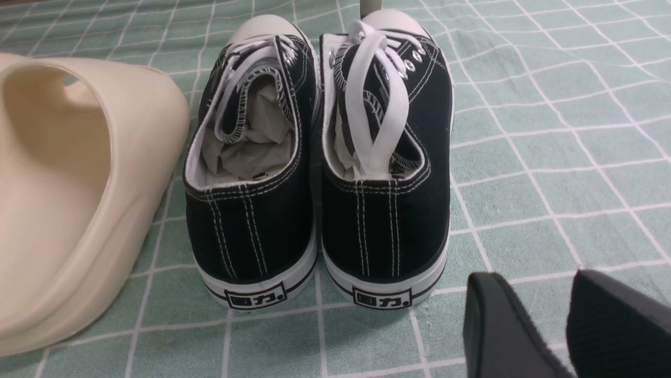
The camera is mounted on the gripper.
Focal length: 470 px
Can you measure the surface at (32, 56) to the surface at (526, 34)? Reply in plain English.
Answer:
It's about 54.4 centimeters.
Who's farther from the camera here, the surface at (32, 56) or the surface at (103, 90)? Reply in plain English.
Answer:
The more distant is the surface at (32, 56).
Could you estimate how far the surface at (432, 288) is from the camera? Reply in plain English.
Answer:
24.9 centimeters.
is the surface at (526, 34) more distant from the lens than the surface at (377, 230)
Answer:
Yes.
